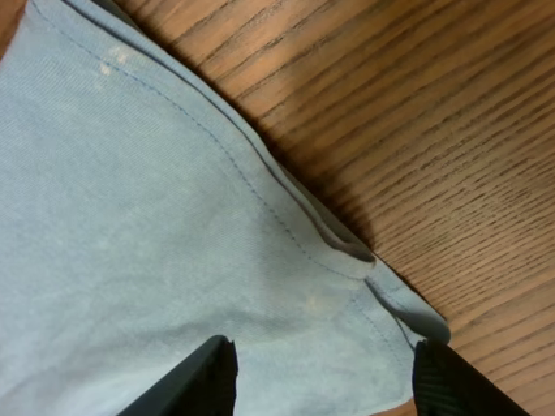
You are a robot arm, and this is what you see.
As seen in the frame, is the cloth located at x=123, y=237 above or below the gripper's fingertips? Above.
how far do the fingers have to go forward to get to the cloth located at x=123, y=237 8.4cm.
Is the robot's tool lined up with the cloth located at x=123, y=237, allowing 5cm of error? No.
